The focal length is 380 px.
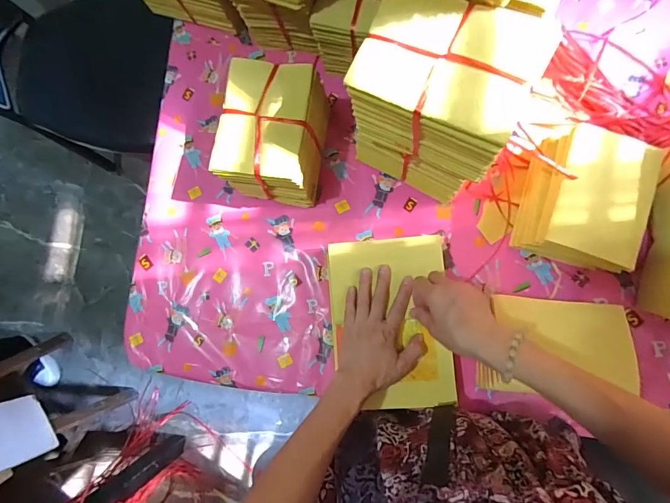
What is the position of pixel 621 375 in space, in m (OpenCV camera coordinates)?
(0.343, 0.149, 0.450)

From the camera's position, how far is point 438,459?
389mm

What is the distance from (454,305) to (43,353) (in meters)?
1.480

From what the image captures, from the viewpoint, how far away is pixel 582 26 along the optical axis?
59.6 centimetres

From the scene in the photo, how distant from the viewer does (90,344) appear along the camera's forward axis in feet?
4.567

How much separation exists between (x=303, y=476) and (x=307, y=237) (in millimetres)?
337

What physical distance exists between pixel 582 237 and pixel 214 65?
0.621m

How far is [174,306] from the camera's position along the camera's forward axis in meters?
0.608

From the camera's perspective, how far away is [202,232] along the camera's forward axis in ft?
2.020

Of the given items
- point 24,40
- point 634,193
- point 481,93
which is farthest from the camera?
point 24,40

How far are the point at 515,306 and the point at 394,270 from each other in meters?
0.166

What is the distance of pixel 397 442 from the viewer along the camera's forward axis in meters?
0.436

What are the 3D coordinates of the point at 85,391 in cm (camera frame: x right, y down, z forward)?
(-95.1, 53.4, 143.6)

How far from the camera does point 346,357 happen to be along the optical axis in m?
0.493

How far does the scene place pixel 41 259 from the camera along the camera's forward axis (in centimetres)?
141.7

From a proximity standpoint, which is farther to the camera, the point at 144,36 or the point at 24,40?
the point at 144,36

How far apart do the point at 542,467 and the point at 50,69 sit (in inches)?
59.81

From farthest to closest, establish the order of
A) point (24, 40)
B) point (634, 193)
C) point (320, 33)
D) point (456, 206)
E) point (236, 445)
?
point (236, 445), point (24, 40), point (456, 206), point (320, 33), point (634, 193)

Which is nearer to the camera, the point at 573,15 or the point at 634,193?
the point at 634,193

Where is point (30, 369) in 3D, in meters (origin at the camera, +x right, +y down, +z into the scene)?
(-1.034, 0.403, 1.279)

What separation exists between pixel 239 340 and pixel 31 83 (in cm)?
107.2

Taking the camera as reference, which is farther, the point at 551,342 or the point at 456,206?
the point at 456,206

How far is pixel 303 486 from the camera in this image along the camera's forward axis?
0.368 m
